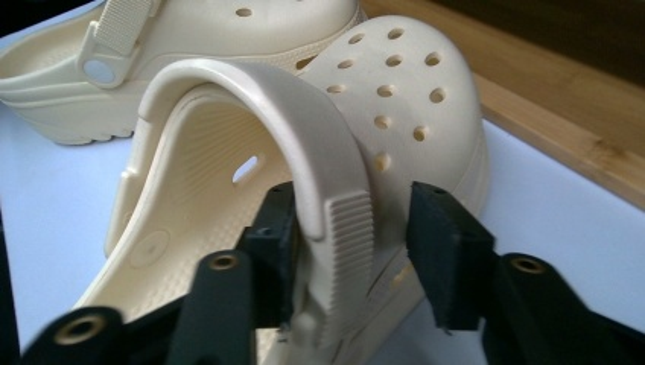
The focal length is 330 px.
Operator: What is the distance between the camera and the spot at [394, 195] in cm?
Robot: By my estimate, the spot at [394, 195] is 9.4 centimetres from the camera.
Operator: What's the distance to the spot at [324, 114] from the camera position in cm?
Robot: The depth of the spot at [324, 114] is 7.6 centimetres.
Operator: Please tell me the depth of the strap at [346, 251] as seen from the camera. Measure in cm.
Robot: The strap at [346, 251] lies at roughly 6.8 centimetres from the camera.
